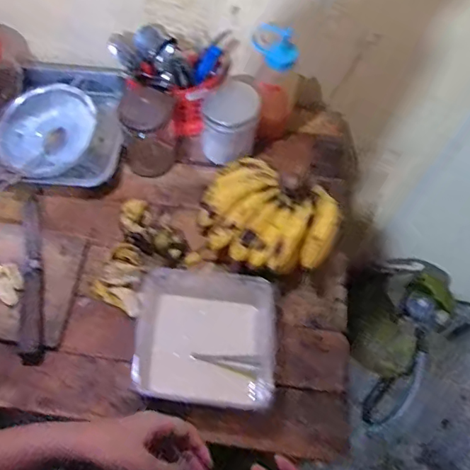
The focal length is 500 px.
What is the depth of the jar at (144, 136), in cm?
80.0
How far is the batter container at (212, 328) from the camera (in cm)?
67.8
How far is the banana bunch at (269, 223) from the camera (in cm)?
72.3
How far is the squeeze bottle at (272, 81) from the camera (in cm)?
76.9
